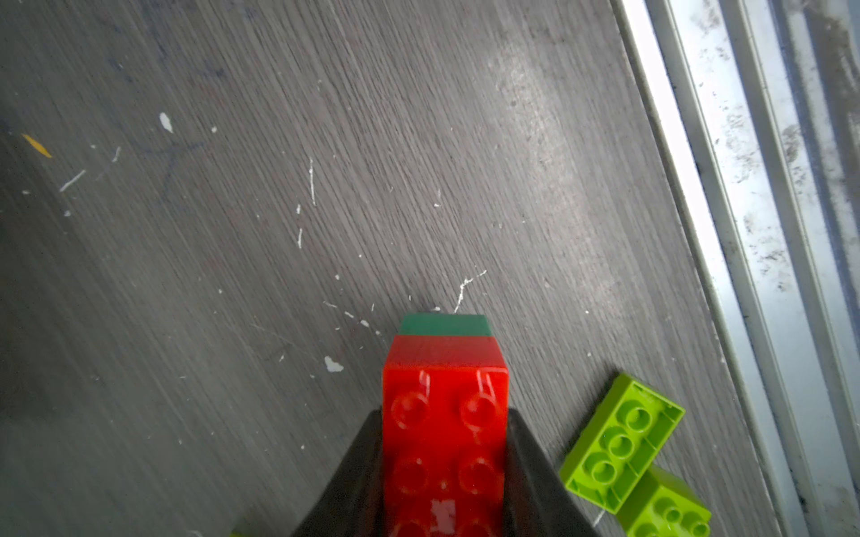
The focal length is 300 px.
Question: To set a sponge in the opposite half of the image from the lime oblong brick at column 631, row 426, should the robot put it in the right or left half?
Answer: Left.

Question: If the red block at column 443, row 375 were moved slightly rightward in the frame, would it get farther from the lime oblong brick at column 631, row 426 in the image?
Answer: No.

